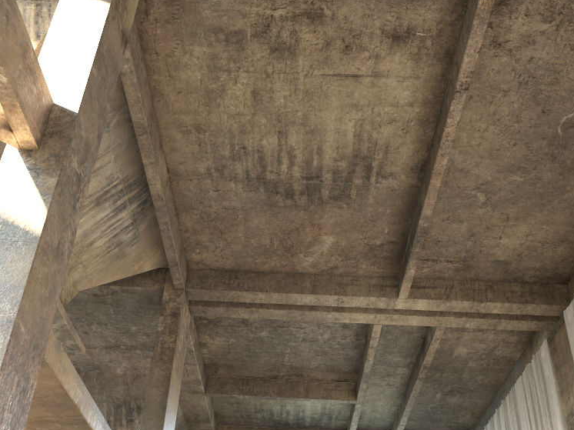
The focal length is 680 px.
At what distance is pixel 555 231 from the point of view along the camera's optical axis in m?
13.0

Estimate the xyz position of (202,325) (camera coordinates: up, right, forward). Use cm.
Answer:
(-274, -209, 1658)

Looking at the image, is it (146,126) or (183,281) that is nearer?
(146,126)

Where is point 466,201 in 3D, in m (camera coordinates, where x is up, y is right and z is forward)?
(0.24, 3.28, 12.51)

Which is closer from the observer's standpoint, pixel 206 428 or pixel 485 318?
pixel 485 318

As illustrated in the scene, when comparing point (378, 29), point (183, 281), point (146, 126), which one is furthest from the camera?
point (183, 281)

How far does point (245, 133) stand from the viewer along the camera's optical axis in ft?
37.7

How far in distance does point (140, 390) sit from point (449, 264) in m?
9.00

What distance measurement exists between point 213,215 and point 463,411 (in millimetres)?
11159

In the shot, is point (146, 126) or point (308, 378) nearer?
point (146, 126)

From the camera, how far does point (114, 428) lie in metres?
18.0

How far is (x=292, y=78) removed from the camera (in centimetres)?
1056

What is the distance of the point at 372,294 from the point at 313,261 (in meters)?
1.43

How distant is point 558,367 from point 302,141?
7781mm

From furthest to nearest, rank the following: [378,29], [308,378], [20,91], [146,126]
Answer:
[308,378] > [146,126] > [378,29] > [20,91]

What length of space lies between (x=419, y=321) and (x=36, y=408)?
31.5ft

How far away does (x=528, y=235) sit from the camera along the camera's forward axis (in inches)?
519

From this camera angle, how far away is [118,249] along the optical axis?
12.9m

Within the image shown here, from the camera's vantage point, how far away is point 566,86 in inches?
410

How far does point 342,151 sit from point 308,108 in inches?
43.9

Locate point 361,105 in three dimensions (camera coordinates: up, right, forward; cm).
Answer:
(169, 116, 1090)

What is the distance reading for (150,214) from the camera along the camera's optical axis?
42.9ft

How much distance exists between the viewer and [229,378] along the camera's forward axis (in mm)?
18794
